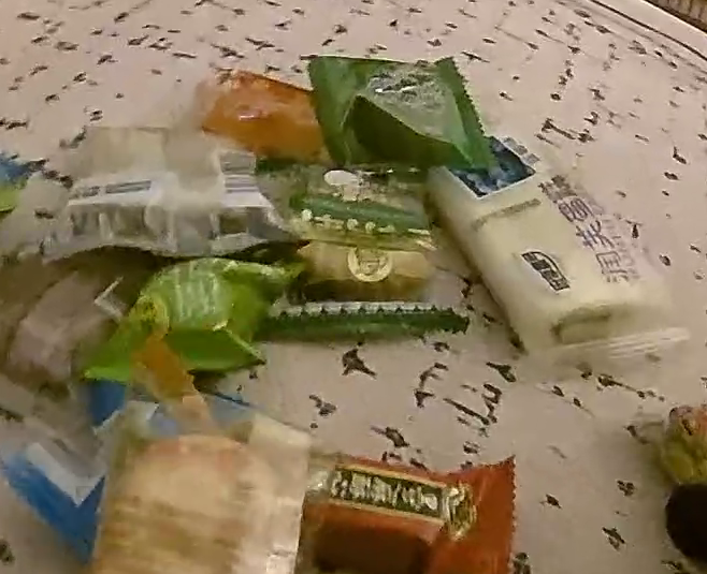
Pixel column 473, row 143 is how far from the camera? 28.0cm
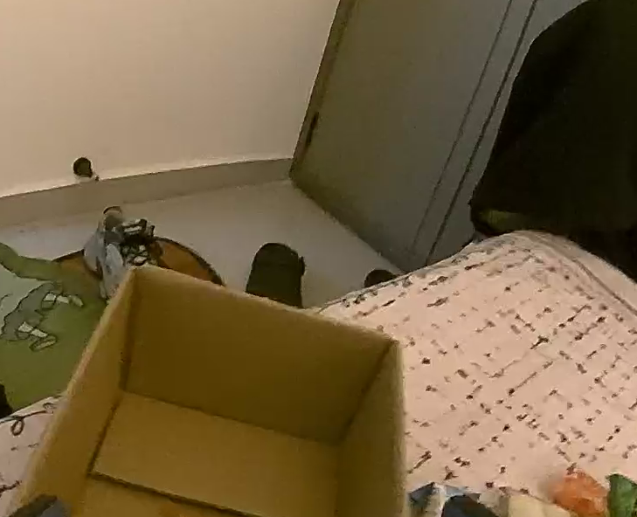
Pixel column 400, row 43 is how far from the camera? 155.6cm
